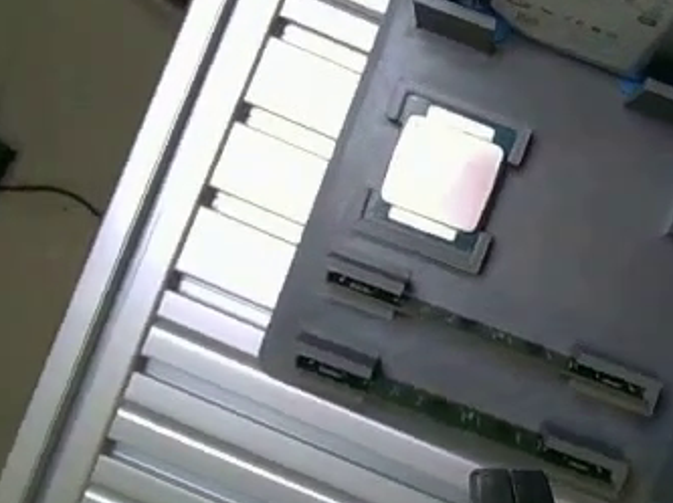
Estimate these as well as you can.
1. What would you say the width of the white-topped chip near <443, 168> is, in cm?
about 4.3cm
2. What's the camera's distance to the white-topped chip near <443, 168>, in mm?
about 322mm
